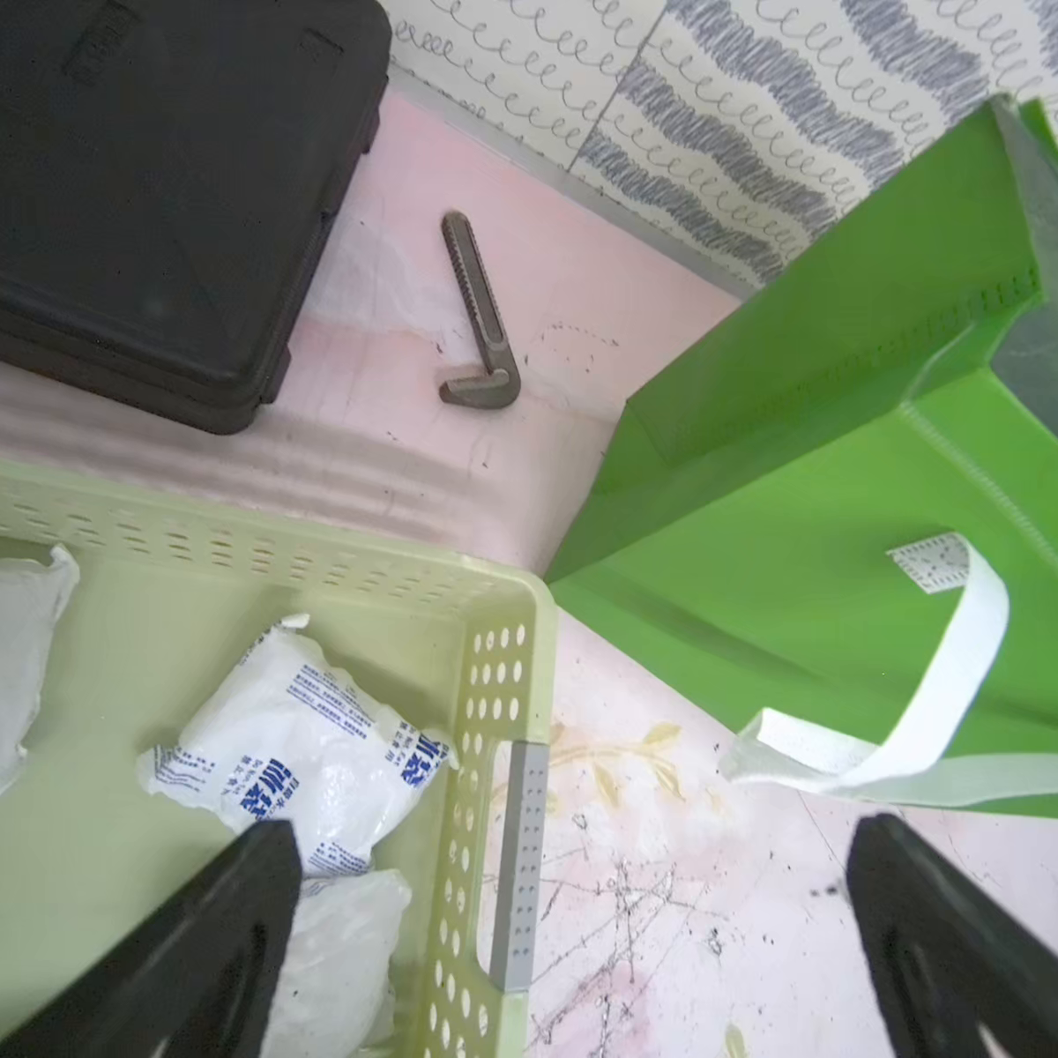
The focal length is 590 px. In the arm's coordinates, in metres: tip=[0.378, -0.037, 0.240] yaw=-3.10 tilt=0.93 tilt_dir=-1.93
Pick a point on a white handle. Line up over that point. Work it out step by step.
White handle: at (957, 659)
Spot straight below the gripper: (373, 795)
Gap right in the image ~ 0.133 m
Gap up in the image ~ 0.038 m
Image right, in the arm's axes = (cos(yaw), sin(yaw)) = (cos(-3.10), sin(-3.10)) = (-0.999, -0.042)
Image up, in the arm's axes = (-sin(yaw), cos(yaw)) = (0.042, -0.999)
Move = gap right * image right + gap up * image up = 0.133 * (-0.999, -0.042) + 0.038 * (0.042, -0.999) = (-0.131, -0.044) m
Target = tip + move = (0.378, -0.037) + (-0.131, -0.044) = (0.247, -0.081) m
Length of the move = sqrt((-0.131)**2 + (-0.044)**2) = 0.138 m
Already lined up (within 0.02 m)? 0.138 >= 0.02, so no
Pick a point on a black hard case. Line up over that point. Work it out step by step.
Black hard case: at (41, 183)
Spot straight below the gripper: (373, 795)
Gap right in the image ~ -0.152 m
Gap up in the image ~ 0.204 m
Image right, in the arm's axes = (cos(yaw), sin(yaw)) = (cos(-3.10), sin(-3.10)) = (-0.999, -0.042)
Image up, in the arm's axes = (-sin(yaw), cos(yaw)) = (0.042, -0.999)
Move = gap right * image right + gap up * image up = -0.152 * (-0.999, -0.042) + 0.204 * (0.042, -0.999) = (0.160, -0.197) m
Target = tip + move = (0.378, -0.037) + (0.160, -0.197) = (0.538, -0.234) m
Length of the move = sqrt(0.160**2 + (-0.197)**2) = 0.254 m
Already lined up (within 0.02 m)? 0.254 >= 0.02, so no
